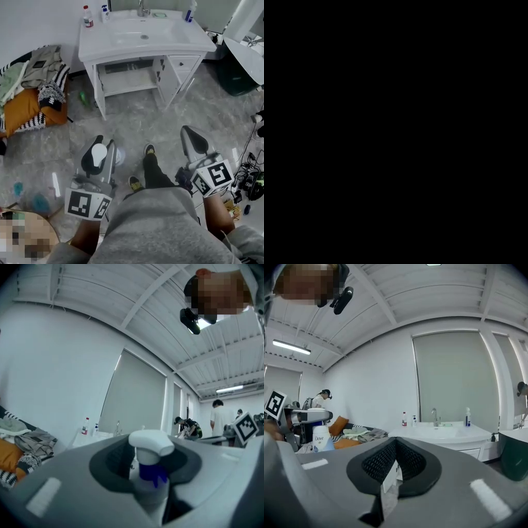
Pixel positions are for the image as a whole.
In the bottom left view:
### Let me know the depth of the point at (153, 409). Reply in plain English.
The image puts the point at (153, 409) at a depth of 5.9 ft.

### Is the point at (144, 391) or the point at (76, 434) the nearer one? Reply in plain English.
Of the two, the point at (144, 391) and the point at (76, 434), the one nearest the camera is the point at (76, 434).

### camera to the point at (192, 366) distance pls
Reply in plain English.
The camera depth at the point at (192, 366) is 6.3 ft.

